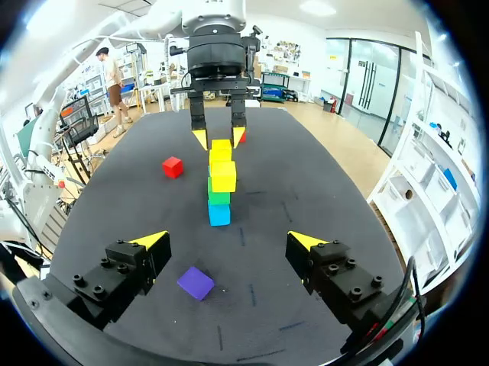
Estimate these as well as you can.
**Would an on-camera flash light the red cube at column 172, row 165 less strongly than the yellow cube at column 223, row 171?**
Yes

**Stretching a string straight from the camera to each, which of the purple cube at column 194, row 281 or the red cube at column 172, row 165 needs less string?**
The purple cube

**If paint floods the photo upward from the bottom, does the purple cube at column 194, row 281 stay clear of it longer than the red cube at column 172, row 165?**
No

